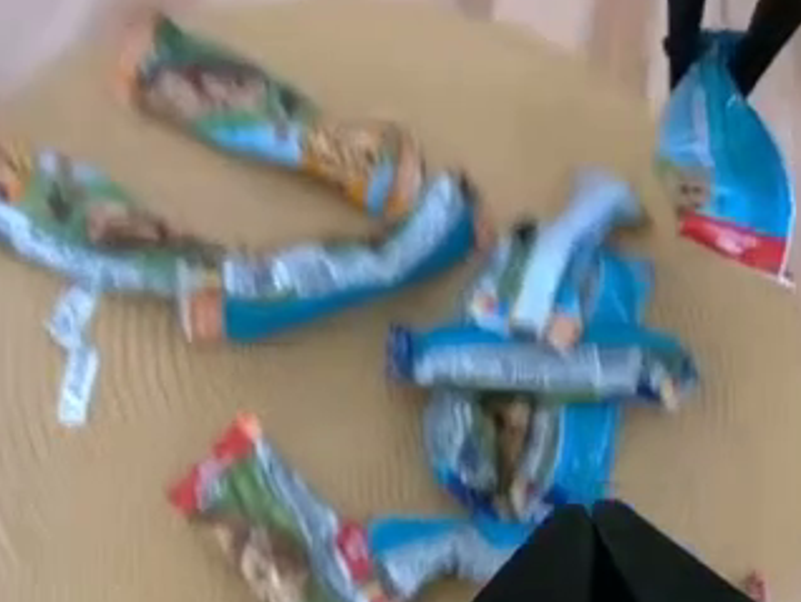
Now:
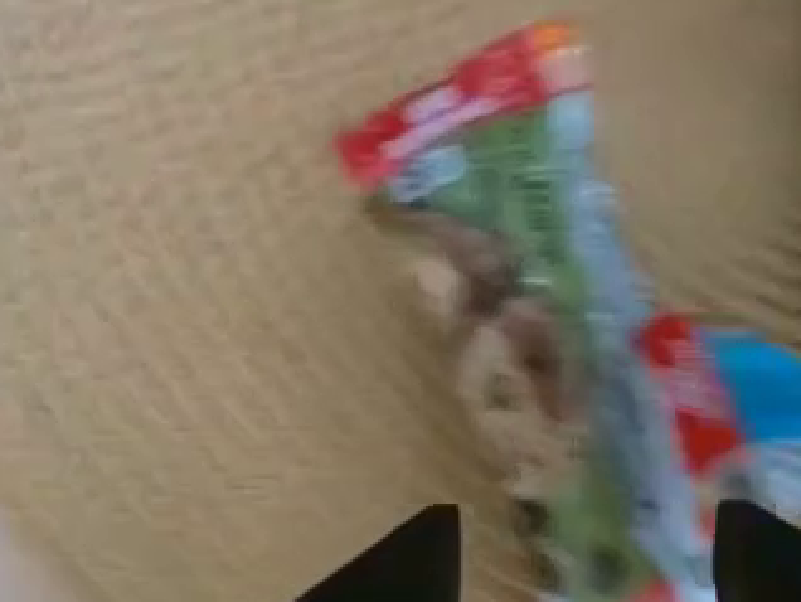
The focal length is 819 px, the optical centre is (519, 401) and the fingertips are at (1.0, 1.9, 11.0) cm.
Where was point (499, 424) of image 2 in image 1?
[263, 586]
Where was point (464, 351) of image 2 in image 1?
[241, 561]
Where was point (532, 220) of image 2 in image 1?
[257, 495]
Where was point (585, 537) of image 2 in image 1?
out of view
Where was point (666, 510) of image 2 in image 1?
out of view
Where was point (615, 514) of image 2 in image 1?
out of view
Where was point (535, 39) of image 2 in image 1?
[240, 422]
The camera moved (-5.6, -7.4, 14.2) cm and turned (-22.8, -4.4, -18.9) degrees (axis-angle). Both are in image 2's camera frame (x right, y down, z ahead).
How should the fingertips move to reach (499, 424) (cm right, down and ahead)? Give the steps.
Match in image 1: (263, 586)
Lens distortion: small
Without the rotation = (263, 586) rotated by (22.8, 4.4, 18.9) degrees = (336, 179)
Shift in y = 179 - 424 = -245 px
Pixels from centre = 179 - 401 = -222 px
Depth = (focal length * move down - pixels from centre * move ahead) / shift = (819 * (-7.4) - (-222) * 14.2) / (-245) = (-6060.6 - (-3152.4)) / (-245) = -2908.2 / (-245) = 11.9 cm
Right of the camera = (x - centre x) * depth / focal length = (499 - 519) * 11.9 / 819 = -0.3 cm
Down from the camera = (y - centre y) * depth / focal length = (424 - 401) * 11.9 / 819 = 0.3 cm
From the fingertips = (right, down, depth) - fingertips = (-0.3, 0.3, 11.9) - (1.0, 1.9, 11.0) = (-1.3, -1.6, 0.9) cm
Would the fingertips close on that exact spot? maybe
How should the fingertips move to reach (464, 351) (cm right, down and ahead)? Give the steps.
Match in image 1: (241, 561)
Lens distortion: small
Without the rotation = (241, 561) rotated by (22.8, 4.4, 18.9) degrees = (321, 147)
Shift in y = 147 - 351 = -204 px
Pixels from centre = 147 - 401 = -254 px
Depth = (focal length * move down - pixels from centre * move ahead) / shift = (819 * (-7.4) - (-254) * 14.2) / (-204) = (-6060.6 - (-3606.8)) / (-204) = -2453.8 / (-204) = 12.0 cm
Right of the camera = (x - centre x) * depth / focal length = (464 - 519) * 12.0 / 819 = -0.8 cm
Down from the camera = (y - centre y) * depth / focal length = (351 - 401) * 12.0 / 819 = -0.7 cm
From the fingertips = (right, down, depth) - fingertips = (-0.8, -0.7, 12.0) - (1.0, 1.9, 11.0) = (-1.8, -2.6, 1.0) cm
Would the fingertips close on that exact spot? no
